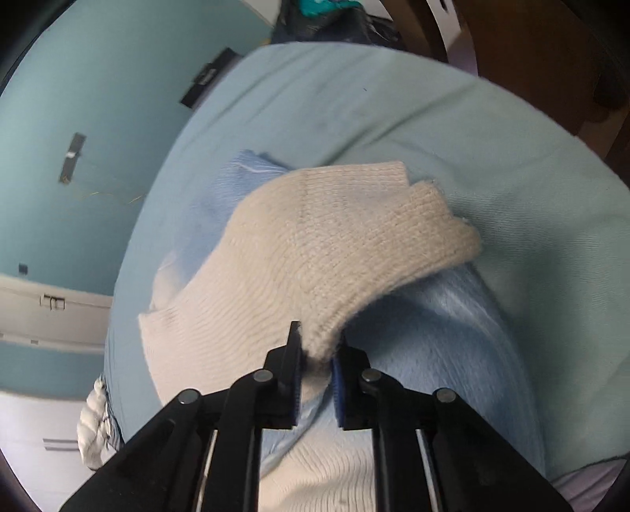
Of point <357, 409> and point <147, 101>, which is a longer way from the camera? Answer in a sentence. Of the pair point <357, 409> and point <147, 101>, the one farther out is point <147, 101>.
Depth of point <162, 145> from the viewer? Answer in a sentence. The camera's distance to point <162, 145> comes out to 1271 millimetres.
Check if point <146, 147> is closer to camera than point <371, 393>. (Y/N) N
camera to point <171, 121> distance pls
Answer in a sentence. The picture puts point <171, 121> at a depth of 1195 millimetres.
How far away does point <149, 159> sit from the point where this was shot? Answer in a sentence. From the viewpoint of this photo, point <149, 159> is 1268 millimetres away.
how far apart point <147, 101> and point <149, 159>
Answer in a sentence. Going straight from point <147, 101> to point <149, 159> covers 435 millimetres.
In the actual world, point <371, 393> is how far from point <171, 121>? Answer in a sentence. The straight-line distance between point <371, 393> and point <171, 121> is 1834 millimetres.
how far is point <146, 147> from point <162, 145> in real life
Answer in a sentence. The real-world distance between point <162, 145> and point <146, 147> is approximately 119 millimetres.
